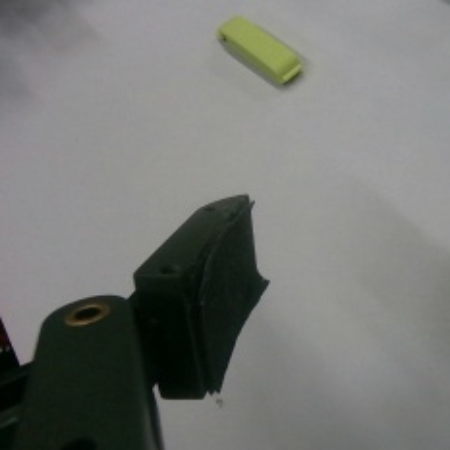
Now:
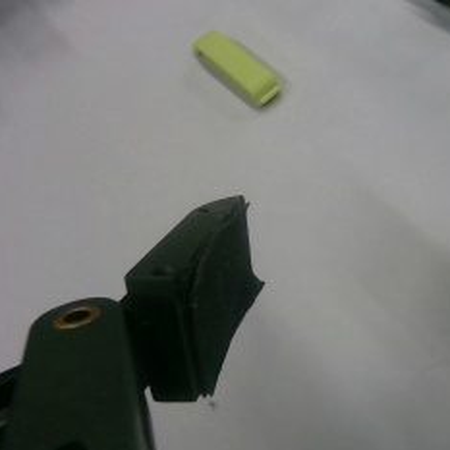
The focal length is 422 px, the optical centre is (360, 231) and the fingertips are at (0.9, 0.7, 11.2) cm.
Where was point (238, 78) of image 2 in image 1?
[261, 57]
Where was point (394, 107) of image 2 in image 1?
[412, 81]
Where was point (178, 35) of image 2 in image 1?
[203, 23]
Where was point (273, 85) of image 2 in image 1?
[295, 64]
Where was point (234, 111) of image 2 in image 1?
[256, 91]
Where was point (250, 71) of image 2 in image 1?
[273, 51]
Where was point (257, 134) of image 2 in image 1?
[277, 115]
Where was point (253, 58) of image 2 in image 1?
[276, 41]
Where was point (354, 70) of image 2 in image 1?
[372, 49]
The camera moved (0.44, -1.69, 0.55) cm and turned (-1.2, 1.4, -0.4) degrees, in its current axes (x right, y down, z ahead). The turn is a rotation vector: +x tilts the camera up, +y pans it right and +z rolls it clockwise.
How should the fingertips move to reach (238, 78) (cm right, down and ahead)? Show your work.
Match in image 1: (261, 57)
Lens distortion: small
With the camera's turn undone = (261, 57) rotated by (1.2, -1.4, 0.4) degrees = (250, 45)
Shift in y = 45 − 78 = -33 px
Pixels from centre = 45 − 231 = -186 px
Depth = (focal length × move down − pixels from centre × move ahead) / shift = (422 × (-1.69) − (-186) × 0.55) / (-33) = (-713.18 − (-102.3)) / (-33) = -610.88 / (-33) = 18.5 cm
Right of the camera = (x − centre x) × depth / focal length = (238 − 360) × 18.5 / 422 = -5.3 cm
Down from the camera = (y − centre y) × depth / focal length = (78 − 231) × 18.5 / 422 = -6.7 cm
From the fingertips = (right, down, depth) − fingertips = (-5.3, -6.7, 18.5) − (0.9, 0.7, 11.2) = (-6.2, -7.4, 7.3) cm
Between the fingers? no
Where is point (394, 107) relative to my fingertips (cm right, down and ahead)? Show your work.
Match in image 1: (412, 81)
Lens distortion: small
With the camera's turn undone = (412, 81) rotated by (1.2, -1.4, 0.4) degrees = (403, 72)
Shift in y = 72 − 107 = -35 px
Pixels from centre = 72 − 231 = -159 px
Depth = (focal length × move down − pixels from centre × move ahead) / shift = (422 × (-1.69) − (-159) × 0.55) / (-35) = (-713.18 − (-87.45)) / (-35) = -625.73 / (-35) = 17.9 cm
Right of the camera = (x − centre x) × depth / focal length = (394 − 360) × 17.9 / 422 = 1.4 cm
Down from the camera = (y − centre y) × depth / focal length = (107 − 231) × 17.9 / 422 = -5.3 cm
From the fingertips = (right, down, depth) − fingertips = (1.4, -5.3, 17.9) − (0.9, 0.7, 11.2) = (0.5, -6.0, 6.7) cm
Between the fingers? no
